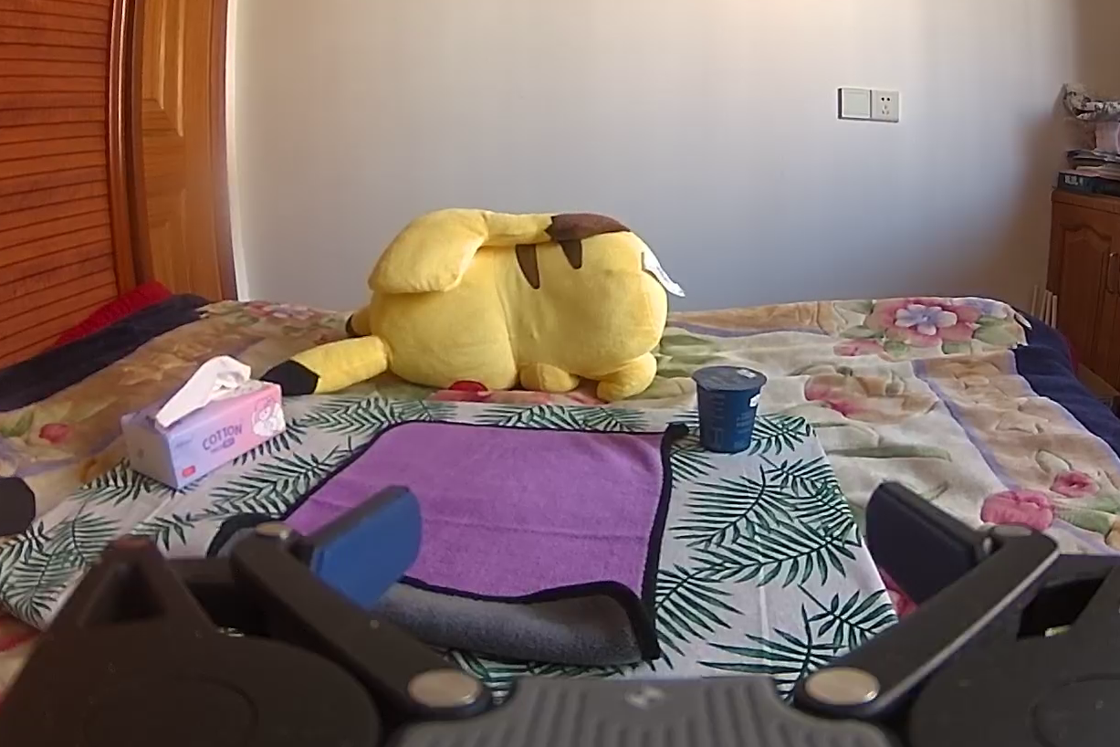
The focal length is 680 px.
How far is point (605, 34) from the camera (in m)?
1.690
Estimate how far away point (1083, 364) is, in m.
1.534
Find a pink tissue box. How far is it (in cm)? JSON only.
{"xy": [174, 456], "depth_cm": 47.8}
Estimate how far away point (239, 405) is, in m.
0.559
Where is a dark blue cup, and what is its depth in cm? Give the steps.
Pixel: (727, 389)
Endpoints: (729, 365), (729, 452)
Size in pixels = 452 - 365 = 87 px
Physical size ≈ 8.1 cm
Distance = focal length · physical size / size in pixels = 680 · 8.1 / 87 = 63.3 cm
